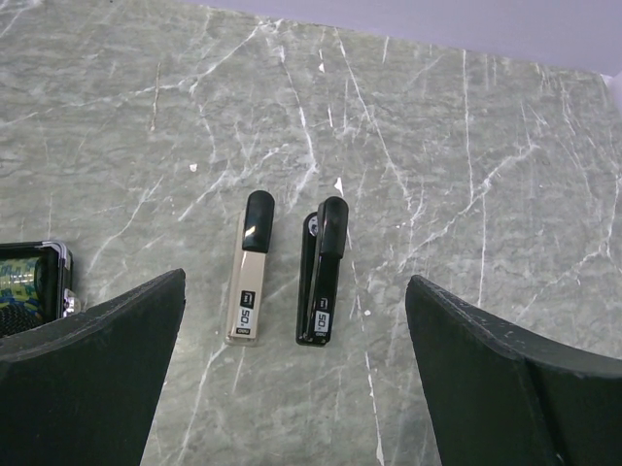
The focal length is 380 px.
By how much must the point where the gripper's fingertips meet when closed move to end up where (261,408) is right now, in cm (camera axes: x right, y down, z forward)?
(-4.0, 14.7, 21.1)

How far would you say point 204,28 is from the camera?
1.713 feet

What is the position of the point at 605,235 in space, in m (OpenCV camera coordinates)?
(0.456, 0.000, 0.579)

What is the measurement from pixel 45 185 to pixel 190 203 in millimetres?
145

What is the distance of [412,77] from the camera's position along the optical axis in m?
0.598

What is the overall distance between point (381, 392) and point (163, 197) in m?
0.312

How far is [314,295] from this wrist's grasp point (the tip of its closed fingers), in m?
0.227

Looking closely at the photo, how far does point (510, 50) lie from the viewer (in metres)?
0.681

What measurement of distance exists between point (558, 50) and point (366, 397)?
2.337 feet

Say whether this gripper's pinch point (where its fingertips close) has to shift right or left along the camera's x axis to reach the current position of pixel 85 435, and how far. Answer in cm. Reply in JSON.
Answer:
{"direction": "left", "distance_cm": 4.5}

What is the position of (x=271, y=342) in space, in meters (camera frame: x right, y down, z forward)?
(-0.039, 0.109, 0.386)

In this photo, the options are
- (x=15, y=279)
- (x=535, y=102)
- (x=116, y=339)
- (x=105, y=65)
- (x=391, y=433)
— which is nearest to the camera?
(x=116, y=339)

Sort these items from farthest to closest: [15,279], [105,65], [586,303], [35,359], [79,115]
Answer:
[586,303], [105,65], [79,115], [15,279], [35,359]

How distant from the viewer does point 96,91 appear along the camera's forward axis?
1.448 ft

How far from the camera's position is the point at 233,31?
53.5 centimetres

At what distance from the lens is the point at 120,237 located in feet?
1.264

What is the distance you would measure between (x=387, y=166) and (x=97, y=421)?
0.473 metres

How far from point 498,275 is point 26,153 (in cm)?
56.8

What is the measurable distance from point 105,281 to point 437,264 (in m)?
0.375

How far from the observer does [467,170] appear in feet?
1.810

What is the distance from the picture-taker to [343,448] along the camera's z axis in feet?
1.199

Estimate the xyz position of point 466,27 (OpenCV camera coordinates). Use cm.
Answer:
(25.9, -34.5, 62.5)

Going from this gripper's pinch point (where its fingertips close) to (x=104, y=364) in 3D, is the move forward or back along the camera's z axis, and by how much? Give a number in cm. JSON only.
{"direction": "back", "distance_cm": 5.7}

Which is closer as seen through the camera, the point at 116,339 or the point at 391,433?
the point at 116,339

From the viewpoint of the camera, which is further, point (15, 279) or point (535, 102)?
point (535, 102)

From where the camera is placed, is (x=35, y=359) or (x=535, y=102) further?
(x=535, y=102)

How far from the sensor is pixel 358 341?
41.1 cm
